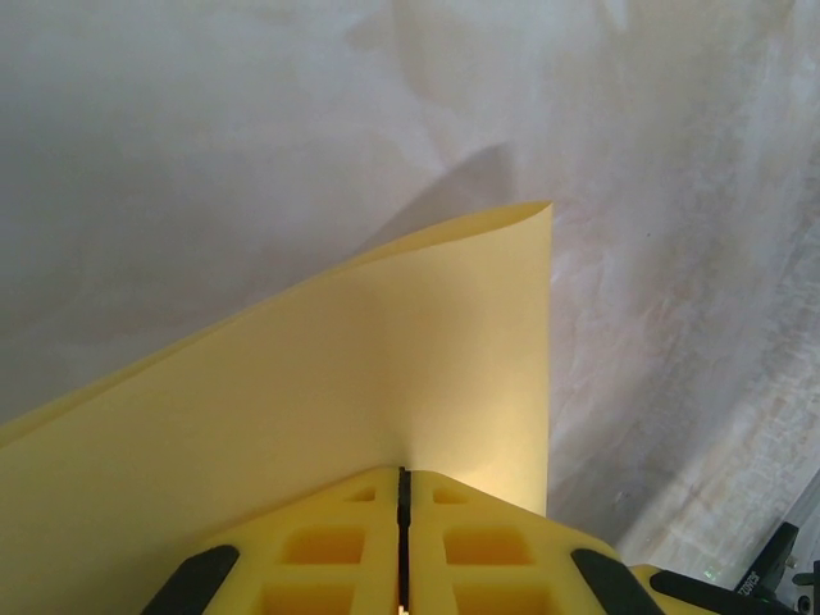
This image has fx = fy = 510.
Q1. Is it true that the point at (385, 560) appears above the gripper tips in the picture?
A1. No.

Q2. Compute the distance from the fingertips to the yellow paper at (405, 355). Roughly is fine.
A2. 3 cm.

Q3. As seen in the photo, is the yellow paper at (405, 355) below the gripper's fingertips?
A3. No.

